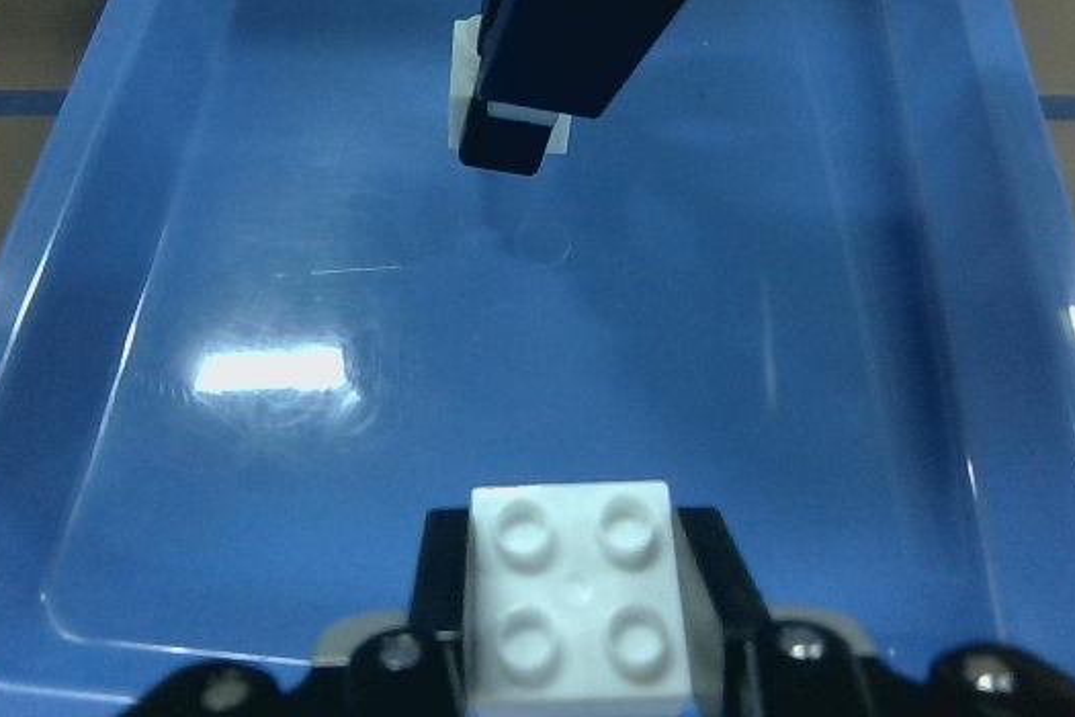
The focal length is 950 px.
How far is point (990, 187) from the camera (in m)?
0.25
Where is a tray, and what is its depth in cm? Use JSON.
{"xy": [791, 291], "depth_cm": 26.2}
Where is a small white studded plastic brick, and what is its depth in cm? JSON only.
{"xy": [572, 578], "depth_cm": 14.4}
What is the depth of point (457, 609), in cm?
12.6
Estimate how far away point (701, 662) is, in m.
0.13
